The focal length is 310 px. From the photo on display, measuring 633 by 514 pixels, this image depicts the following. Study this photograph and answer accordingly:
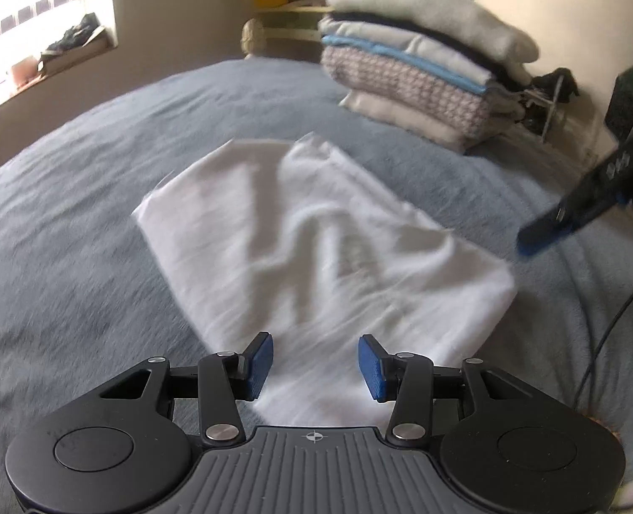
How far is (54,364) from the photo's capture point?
0.162 metres

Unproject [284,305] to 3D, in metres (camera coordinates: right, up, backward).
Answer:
(-0.019, -0.029, -0.189)

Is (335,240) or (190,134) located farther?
(190,134)

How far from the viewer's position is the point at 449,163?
1.139 feet

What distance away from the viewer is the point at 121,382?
7.4 centimetres

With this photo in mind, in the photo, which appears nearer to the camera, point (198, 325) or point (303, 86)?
point (198, 325)

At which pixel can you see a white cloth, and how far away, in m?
[311, 243], 0.221 m

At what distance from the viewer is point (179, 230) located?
8.61 inches

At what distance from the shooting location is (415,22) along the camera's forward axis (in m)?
0.305

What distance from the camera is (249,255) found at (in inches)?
8.08

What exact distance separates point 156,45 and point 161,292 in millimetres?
1461

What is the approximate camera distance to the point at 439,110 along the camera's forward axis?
14.10 inches

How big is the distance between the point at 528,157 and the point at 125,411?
55.7 cm

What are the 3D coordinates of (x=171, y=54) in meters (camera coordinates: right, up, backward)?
(-0.681, 0.963, -1.141)

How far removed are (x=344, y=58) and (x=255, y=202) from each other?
1.095ft

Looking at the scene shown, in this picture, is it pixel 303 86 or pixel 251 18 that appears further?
pixel 251 18

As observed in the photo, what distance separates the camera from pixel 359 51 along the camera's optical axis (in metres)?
0.394

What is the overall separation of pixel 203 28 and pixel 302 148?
1444 millimetres
